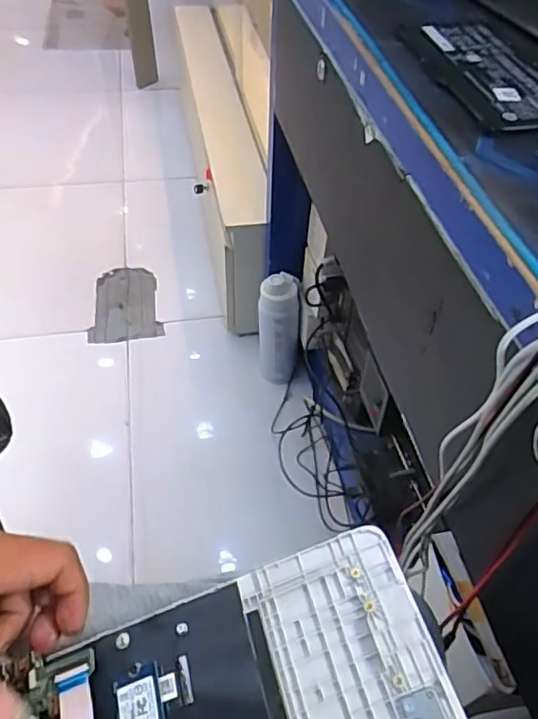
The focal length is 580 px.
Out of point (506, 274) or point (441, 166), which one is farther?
point (441, 166)

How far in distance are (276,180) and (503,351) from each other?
794 millimetres

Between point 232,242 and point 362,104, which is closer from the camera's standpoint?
point 362,104

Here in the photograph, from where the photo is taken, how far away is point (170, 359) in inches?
54.71

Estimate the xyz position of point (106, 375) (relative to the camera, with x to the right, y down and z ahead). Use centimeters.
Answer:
(-38.1, 3.7, 137.9)

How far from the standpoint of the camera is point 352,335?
39.25 inches

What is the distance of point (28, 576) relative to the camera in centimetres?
29.5

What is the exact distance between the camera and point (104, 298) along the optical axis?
145.0 centimetres

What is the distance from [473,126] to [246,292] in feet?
2.973

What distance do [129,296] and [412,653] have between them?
128.5cm

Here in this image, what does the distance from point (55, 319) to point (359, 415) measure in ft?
4.822

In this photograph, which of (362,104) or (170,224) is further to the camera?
(170,224)

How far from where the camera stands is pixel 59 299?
2135mm

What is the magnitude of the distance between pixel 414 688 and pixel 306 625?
5.4 centimetres

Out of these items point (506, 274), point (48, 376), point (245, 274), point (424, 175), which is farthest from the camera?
point (48, 376)

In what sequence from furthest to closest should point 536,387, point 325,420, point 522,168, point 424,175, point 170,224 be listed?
point 170,224 → point 325,420 → point 424,175 → point 522,168 → point 536,387

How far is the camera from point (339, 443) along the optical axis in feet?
3.551

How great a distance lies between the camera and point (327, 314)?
41.40 inches

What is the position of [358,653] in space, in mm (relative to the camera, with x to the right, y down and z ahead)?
(40, 133, 265)

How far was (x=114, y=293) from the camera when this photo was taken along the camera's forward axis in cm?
145.7

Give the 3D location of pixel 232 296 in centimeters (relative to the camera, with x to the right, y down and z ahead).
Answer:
(-8.0, -14.1, 129.5)

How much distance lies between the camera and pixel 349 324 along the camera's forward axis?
99.2 cm

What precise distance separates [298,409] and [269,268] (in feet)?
1.011
